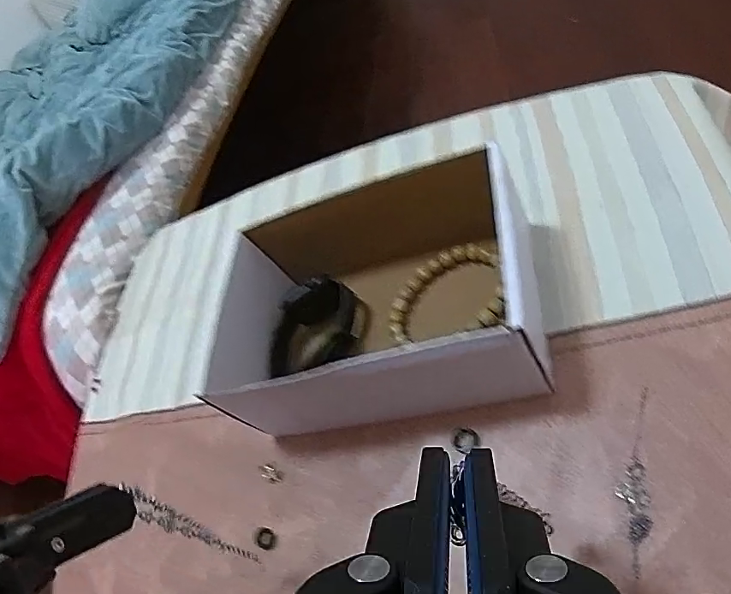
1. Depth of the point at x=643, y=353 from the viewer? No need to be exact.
0.24 m.
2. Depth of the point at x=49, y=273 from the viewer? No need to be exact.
0.57 m.
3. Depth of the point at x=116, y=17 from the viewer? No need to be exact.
1.16 m.
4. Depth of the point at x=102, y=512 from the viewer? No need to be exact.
0.17 m.
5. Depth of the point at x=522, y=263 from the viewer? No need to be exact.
0.25 m.
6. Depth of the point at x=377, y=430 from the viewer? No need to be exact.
0.30 m.
